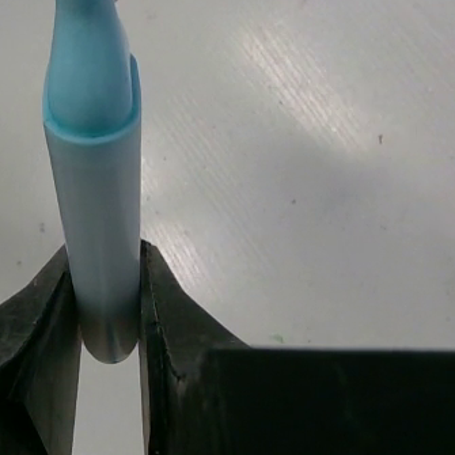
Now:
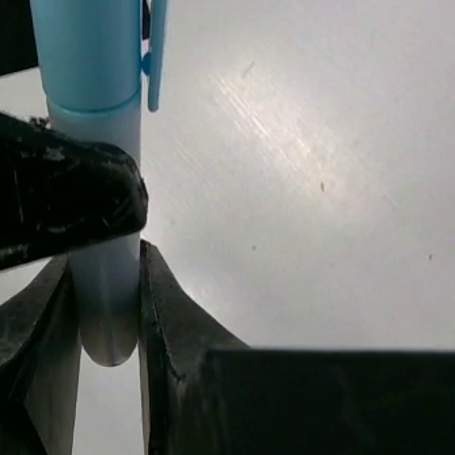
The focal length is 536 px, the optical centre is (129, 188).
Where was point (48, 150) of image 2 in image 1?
moved
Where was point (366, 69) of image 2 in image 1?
[447, 7]
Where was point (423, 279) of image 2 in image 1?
out of view
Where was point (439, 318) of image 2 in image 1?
out of view
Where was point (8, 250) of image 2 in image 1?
moved
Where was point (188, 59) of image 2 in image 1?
out of view
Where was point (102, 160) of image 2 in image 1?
moved
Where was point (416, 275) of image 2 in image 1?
out of view
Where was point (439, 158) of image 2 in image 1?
out of view
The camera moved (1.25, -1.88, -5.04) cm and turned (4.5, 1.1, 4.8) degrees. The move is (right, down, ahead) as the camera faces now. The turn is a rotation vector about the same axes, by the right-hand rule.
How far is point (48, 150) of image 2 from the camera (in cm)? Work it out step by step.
Match in image 1: it moved, so can't triangulate
Estimated depth ≈ 7.3 cm
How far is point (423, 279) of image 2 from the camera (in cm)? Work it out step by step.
Match in image 1: out of view, so can't triangulate
Estimated depth ≈ 39.8 cm
